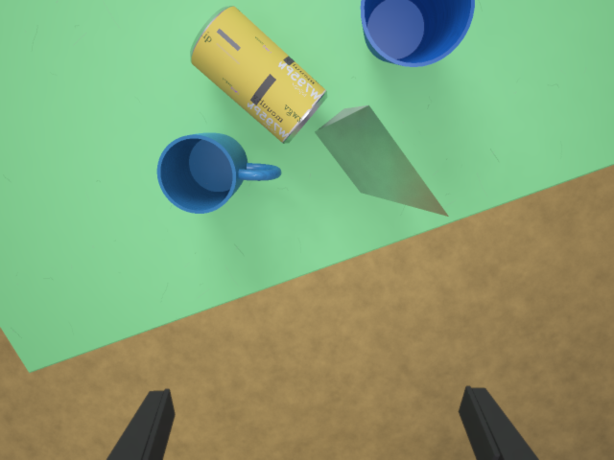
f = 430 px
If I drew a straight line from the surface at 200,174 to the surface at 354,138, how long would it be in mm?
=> 205 millimeters
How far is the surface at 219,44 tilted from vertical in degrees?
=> 87°
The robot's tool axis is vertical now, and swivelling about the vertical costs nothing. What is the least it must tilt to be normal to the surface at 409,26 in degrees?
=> 0°
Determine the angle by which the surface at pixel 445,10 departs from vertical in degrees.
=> 8°
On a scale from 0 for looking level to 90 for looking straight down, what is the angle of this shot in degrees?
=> 75°
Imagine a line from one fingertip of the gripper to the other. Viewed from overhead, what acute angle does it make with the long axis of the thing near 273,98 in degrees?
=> 40°
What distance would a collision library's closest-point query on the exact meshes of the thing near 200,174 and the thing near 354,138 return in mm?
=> 54 millimeters
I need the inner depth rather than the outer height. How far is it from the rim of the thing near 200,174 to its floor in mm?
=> 83 millimeters
